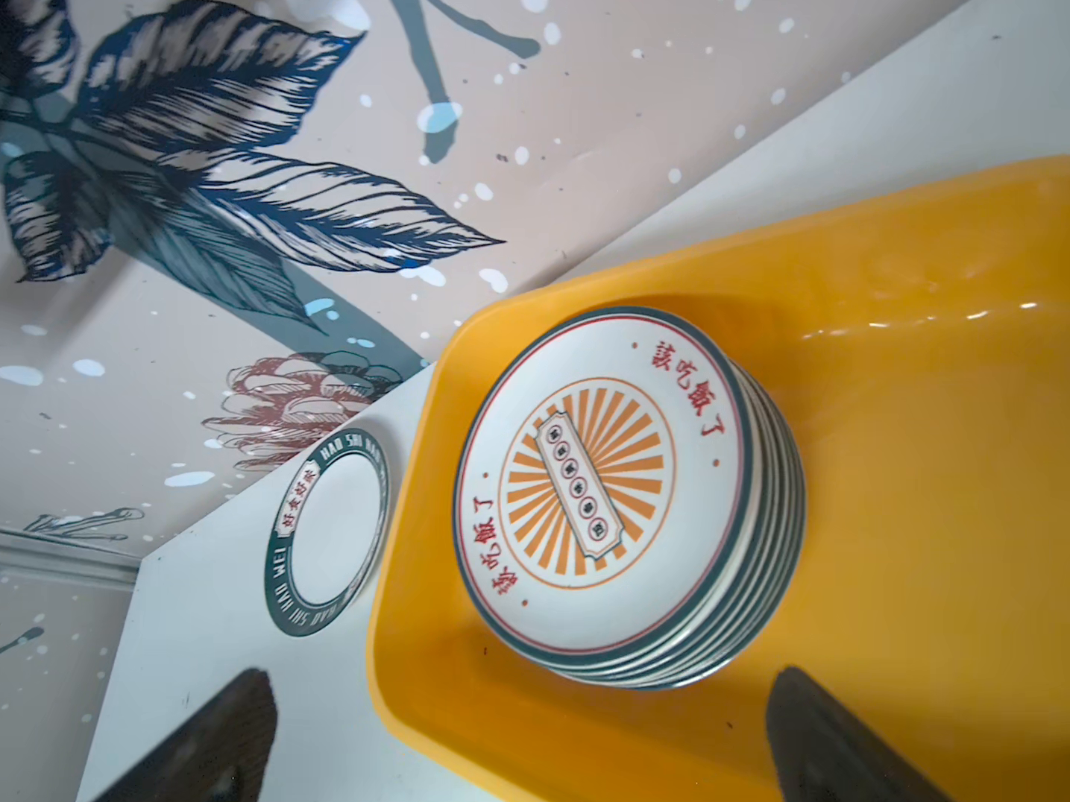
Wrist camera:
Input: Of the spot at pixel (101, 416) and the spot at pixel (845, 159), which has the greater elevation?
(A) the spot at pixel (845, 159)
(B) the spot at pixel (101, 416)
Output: (B)
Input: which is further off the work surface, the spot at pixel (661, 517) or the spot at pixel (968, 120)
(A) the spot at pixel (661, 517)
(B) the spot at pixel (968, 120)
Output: (A)
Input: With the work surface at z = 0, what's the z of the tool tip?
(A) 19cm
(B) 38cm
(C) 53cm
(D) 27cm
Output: (A)
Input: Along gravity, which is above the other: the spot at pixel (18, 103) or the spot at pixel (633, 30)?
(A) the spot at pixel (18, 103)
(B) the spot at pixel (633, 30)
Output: (A)
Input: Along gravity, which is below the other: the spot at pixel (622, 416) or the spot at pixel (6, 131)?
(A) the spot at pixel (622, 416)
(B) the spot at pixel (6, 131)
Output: (A)
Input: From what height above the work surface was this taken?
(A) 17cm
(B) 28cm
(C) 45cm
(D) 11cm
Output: (B)
